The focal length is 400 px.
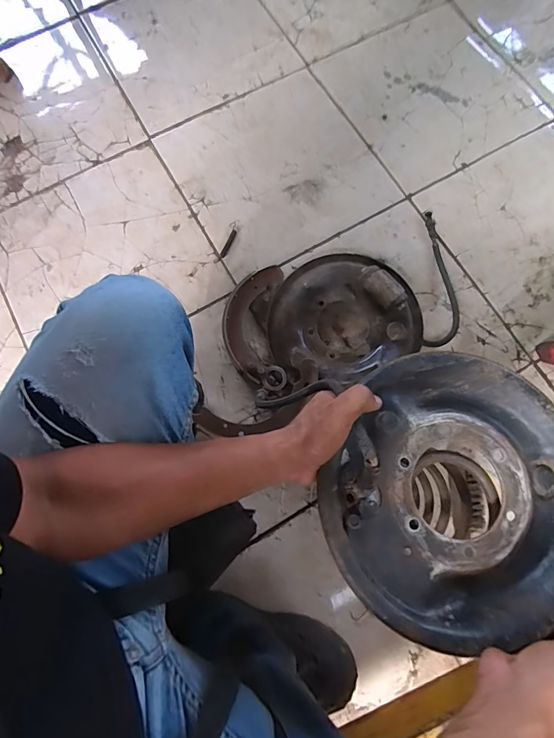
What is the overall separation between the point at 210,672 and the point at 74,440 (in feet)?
0.94

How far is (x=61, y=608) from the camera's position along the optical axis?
11.41 inches

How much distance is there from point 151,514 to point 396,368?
0.28 m

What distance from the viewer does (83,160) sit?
812 millimetres

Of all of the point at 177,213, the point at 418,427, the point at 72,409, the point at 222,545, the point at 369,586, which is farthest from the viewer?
the point at 177,213

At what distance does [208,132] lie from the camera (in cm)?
83.4

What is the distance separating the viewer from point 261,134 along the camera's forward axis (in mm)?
839

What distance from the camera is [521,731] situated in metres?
0.30

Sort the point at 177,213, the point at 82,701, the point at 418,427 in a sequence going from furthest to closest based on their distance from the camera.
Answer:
the point at 177,213 → the point at 418,427 → the point at 82,701

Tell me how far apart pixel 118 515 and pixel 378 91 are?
0.96 meters

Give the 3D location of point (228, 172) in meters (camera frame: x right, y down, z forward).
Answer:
(-0.104, -0.425, 0.822)

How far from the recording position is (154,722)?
0.37m

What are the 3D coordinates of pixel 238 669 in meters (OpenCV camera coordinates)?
(-0.043, 0.325, 0.473)

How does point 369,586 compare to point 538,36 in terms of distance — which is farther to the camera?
point 538,36

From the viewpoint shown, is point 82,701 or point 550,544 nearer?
point 82,701

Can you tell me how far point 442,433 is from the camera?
0.43 m

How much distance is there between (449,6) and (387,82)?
262 millimetres

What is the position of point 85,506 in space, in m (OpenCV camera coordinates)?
(-0.151, 0.106, 0.323)

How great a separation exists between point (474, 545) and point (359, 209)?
635 millimetres

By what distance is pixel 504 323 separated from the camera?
774 millimetres

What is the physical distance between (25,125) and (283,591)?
41.76 inches

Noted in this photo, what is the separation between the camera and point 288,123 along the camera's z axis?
843mm

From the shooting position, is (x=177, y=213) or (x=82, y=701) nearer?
(x=82, y=701)
